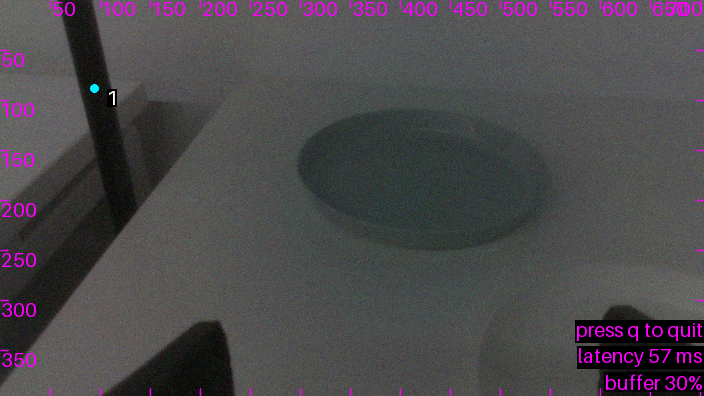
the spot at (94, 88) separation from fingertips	35.8cm
